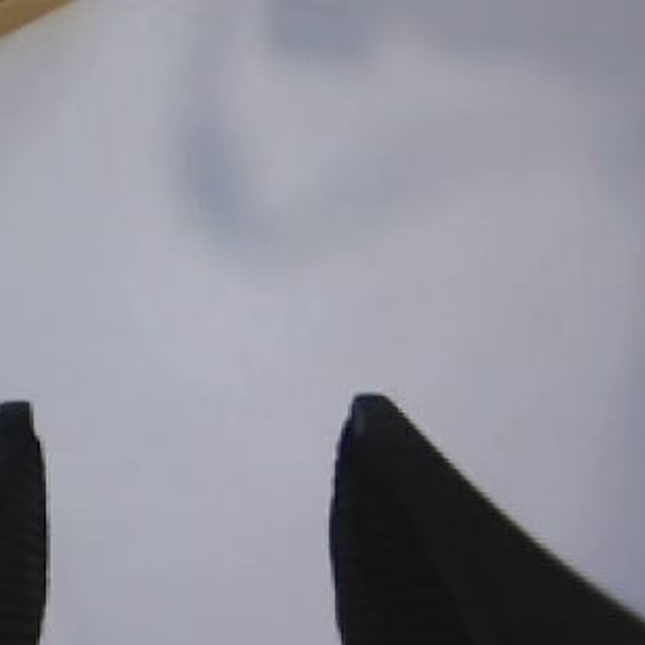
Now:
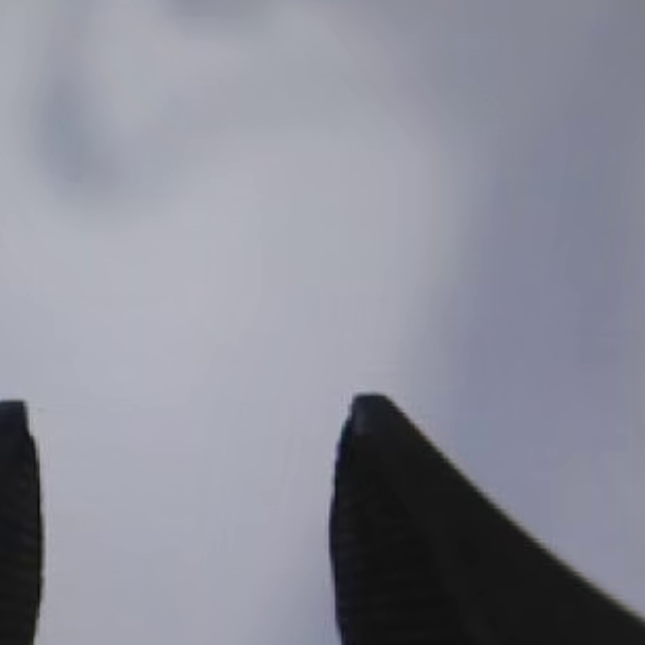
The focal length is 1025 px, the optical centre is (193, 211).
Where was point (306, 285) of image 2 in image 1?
[505, 399]
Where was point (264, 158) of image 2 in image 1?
[470, 262]
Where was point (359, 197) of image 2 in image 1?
[570, 312]
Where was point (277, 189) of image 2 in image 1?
[481, 296]
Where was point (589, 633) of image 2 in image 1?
on the gripper
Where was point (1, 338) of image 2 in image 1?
[179, 422]
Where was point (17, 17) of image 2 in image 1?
[223, 104]
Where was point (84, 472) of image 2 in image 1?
[253, 566]
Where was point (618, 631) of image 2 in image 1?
on the gripper
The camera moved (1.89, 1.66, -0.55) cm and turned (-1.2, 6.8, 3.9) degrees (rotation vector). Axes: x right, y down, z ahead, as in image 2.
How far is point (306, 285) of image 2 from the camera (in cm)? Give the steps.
Same point in image 1: (505, 399)
Lens distortion: small
Without the rotation = (505, 399) rotated by (1.2, -6.8, -3.9) degrees = (386, 355)
Disparity in x = 386 - 306 = 80 px
Pixels from centre = 386 - 193 = 193 px
Depth = (focal length * move right - pixels from centre * move ahead) / disparity = (1025 * 1.89 - 193 * (-0.55)) / 80 = (1937.25 - (-106.15)) / 80 = 2043.4 / 80 = 25.5 cm
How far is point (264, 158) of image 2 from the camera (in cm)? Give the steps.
Same point in image 1: (470, 262)
Lens distortion: small
Without the rotation = (470, 262) rotated by (1.2, -6.8, -3.9) degrees = (345, 225)
Disparity in x = 345 - 264 = 81 px
Pixels from centre = 345 - 193 = 152 px
Depth = (focal length * move right - pixels from centre * move ahead) / disparity = (1025 * 1.89 - 152 * (-0.55)) / 81 = (1937.25 - (-83.6)) / 81 = 2020.85 / 81 = 24.9 cm
